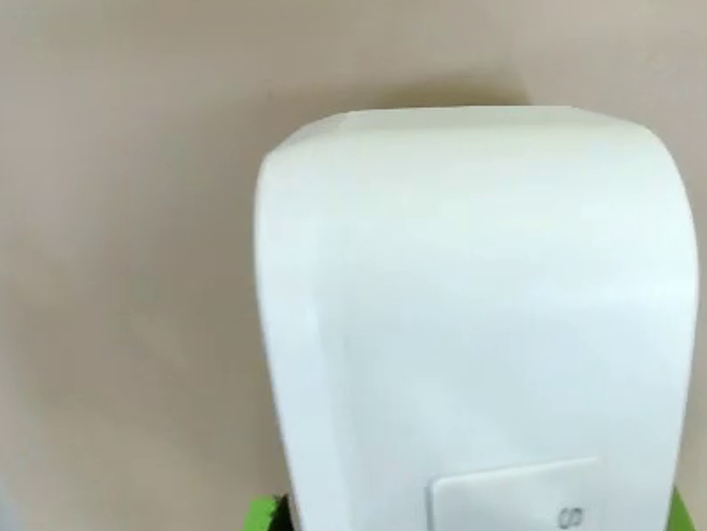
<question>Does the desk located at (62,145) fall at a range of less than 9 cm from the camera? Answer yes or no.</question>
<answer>No</answer>
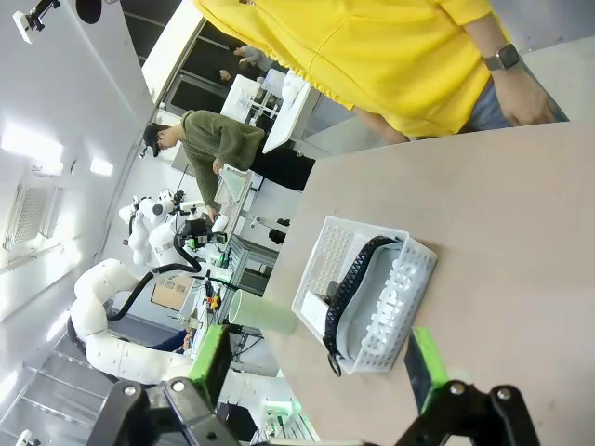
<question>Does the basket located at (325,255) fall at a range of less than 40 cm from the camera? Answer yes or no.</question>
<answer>No</answer>
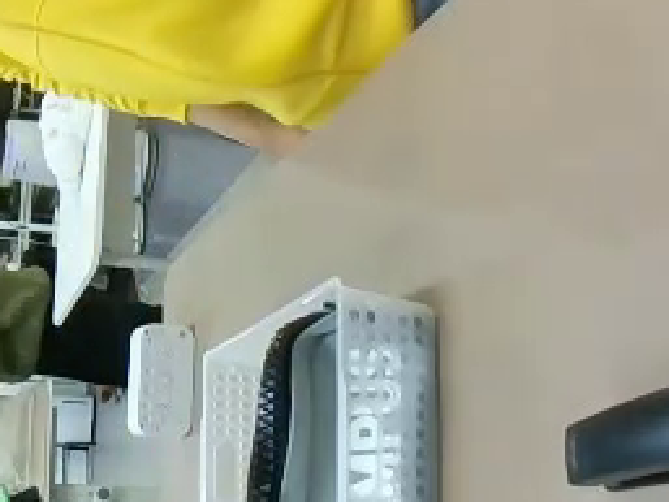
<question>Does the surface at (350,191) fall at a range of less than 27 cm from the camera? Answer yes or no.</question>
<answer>No</answer>
